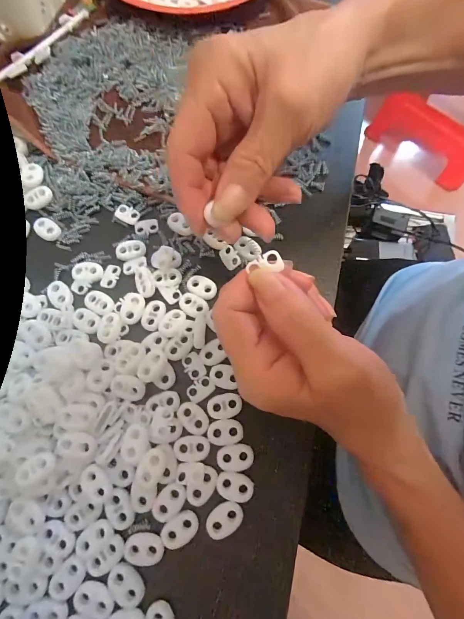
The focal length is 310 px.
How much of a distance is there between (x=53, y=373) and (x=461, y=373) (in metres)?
0.29

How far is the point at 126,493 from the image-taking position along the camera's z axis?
18.6cm

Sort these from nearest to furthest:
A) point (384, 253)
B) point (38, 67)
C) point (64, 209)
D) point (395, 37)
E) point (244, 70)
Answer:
point (244, 70) < point (395, 37) < point (64, 209) < point (38, 67) < point (384, 253)

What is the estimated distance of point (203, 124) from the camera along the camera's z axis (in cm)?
14.9

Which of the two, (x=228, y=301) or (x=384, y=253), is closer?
(x=228, y=301)

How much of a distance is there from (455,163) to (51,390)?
4.521ft

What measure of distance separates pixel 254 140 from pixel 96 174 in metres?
0.16

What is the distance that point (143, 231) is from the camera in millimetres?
243

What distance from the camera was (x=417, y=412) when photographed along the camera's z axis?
232mm

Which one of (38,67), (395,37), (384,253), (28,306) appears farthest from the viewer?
(384,253)

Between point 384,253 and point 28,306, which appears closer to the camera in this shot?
point 28,306

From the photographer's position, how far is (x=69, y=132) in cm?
26.4

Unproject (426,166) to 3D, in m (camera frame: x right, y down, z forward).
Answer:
(0.698, -0.514, 1.103)

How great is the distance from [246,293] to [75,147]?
0.718ft

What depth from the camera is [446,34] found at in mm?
176

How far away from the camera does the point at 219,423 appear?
0.20 meters

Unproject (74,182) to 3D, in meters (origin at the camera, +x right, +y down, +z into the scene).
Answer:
(-0.128, -0.104, 0.250)

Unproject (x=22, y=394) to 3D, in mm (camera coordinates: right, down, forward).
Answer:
(-130, 52, 190)

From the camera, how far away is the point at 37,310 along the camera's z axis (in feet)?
0.72

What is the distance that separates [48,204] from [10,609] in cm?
26.5

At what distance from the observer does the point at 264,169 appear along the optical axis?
15.7 centimetres

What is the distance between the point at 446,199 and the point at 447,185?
0.168 ft
